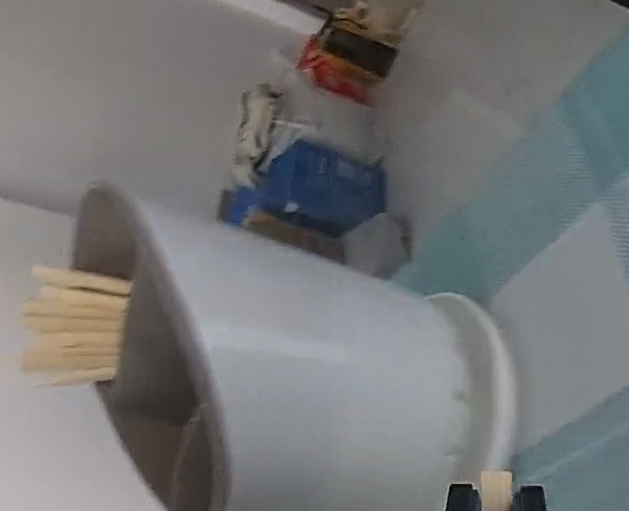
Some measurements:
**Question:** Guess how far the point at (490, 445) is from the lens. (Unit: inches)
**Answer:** It's 7.9 in away.

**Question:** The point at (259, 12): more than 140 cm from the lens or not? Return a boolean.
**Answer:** true

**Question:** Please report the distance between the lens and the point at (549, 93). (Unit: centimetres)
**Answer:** Depth: 97.4 cm.

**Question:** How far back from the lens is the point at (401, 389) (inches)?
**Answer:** It's 8.0 in away.

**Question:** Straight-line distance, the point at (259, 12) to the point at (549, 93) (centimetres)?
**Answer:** Around 176.4 cm, point to point.

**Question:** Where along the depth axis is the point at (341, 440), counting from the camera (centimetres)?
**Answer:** 18.9 cm, roughly.

